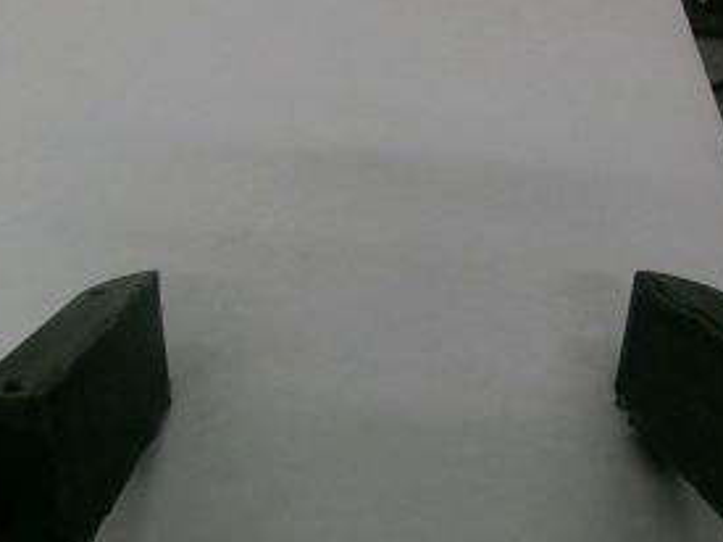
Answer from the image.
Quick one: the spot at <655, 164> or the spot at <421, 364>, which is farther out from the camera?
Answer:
spot at <655, 164>
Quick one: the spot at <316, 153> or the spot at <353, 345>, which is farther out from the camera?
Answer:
spot at <316, 153>
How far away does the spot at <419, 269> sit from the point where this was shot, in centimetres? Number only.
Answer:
9.2
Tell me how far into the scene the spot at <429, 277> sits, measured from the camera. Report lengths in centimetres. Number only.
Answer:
9.2
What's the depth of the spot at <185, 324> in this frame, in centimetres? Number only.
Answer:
8.5
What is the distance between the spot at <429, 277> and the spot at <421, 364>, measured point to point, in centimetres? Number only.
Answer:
1.5
